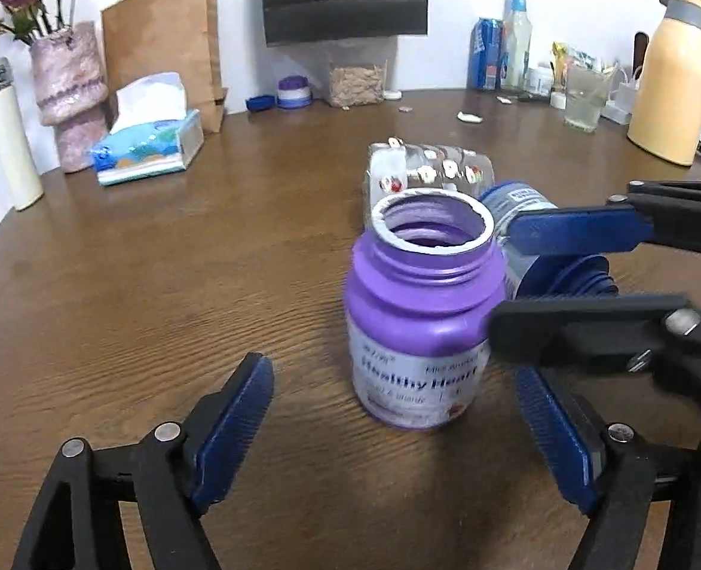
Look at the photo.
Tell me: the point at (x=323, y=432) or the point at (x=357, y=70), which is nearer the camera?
the point at (x=323, y=432)

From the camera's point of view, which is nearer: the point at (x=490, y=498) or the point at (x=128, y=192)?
The point at (x=490, y=498) is closer.

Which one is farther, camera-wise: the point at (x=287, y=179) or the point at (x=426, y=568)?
It would be the point at (x=287, y=179).

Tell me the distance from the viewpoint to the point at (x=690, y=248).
Roughly 9.6 cm.

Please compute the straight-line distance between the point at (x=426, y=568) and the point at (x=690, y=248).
About 16.6 cm apart.

